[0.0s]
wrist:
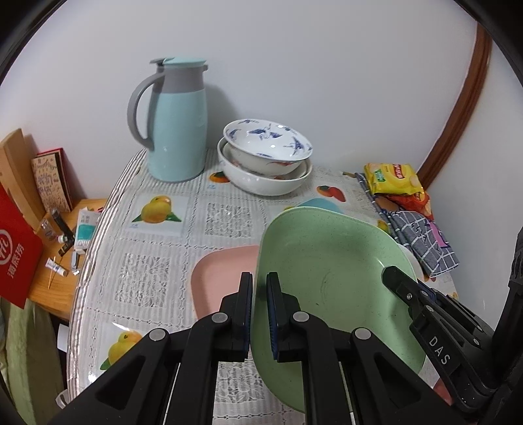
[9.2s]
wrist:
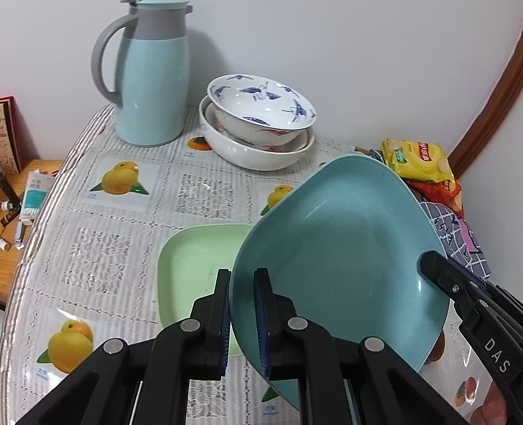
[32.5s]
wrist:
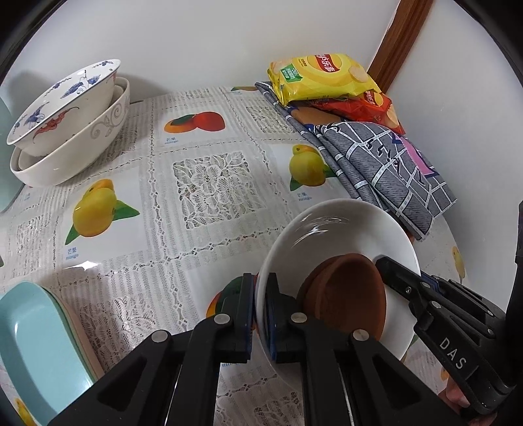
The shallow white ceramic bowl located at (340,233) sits 0.135 m from the camera.
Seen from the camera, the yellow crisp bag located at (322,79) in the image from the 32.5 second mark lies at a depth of 0.240 m.
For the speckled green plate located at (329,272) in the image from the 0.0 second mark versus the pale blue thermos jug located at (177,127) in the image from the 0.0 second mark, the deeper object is the pale blue thermos jug.
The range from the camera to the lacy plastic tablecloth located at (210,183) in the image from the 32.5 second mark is 0.194 m.
